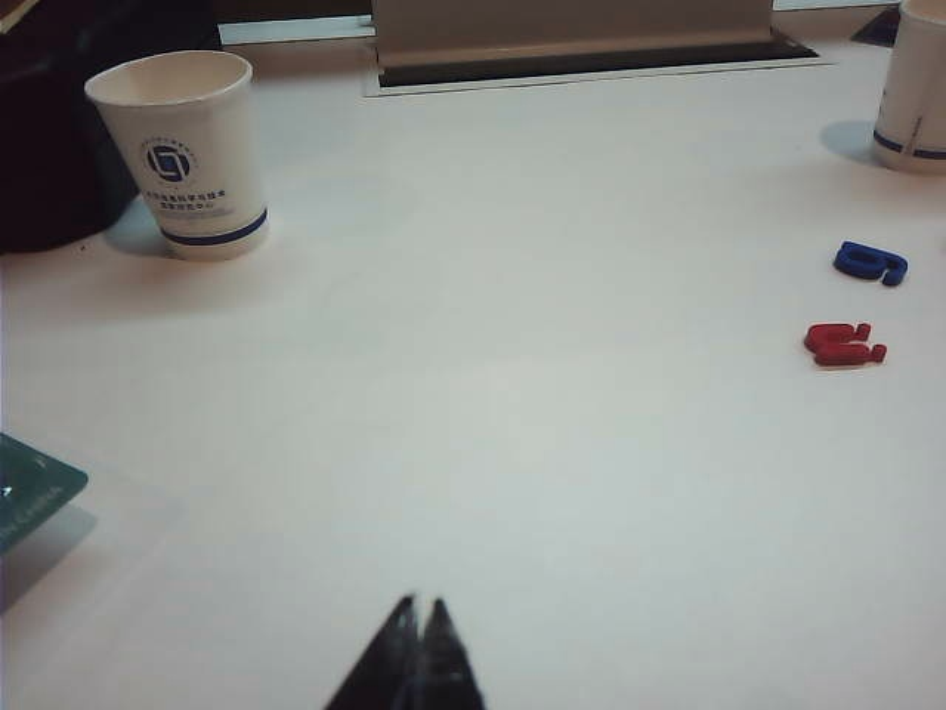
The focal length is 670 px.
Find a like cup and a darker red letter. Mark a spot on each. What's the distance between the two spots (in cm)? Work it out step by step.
Like cup: at (179, 148), depth ~ 30.6 cm
Darker red letter: at (846, 345), depth ~ 28.3 cm
Difference in the image plane ~ 30.3 cm
Depth difference = 30.6 - 28.3 = 2.3 cm
Total distance = sqrt(difference in the image plane**2 + depth difference**2) = sqrt(30.3**2 + 2.3**2) = 30.4 cm
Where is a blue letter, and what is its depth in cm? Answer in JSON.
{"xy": [871, 262], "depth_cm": 33.4}
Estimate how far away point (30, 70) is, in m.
0.320
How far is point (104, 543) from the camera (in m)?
0.223
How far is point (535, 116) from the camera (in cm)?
49.1
